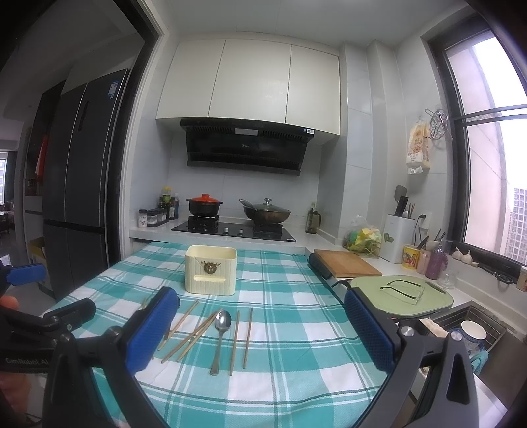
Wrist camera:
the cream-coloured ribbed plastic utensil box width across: 15 cm
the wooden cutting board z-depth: 77 cm
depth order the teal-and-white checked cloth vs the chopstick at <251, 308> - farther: the chopstick
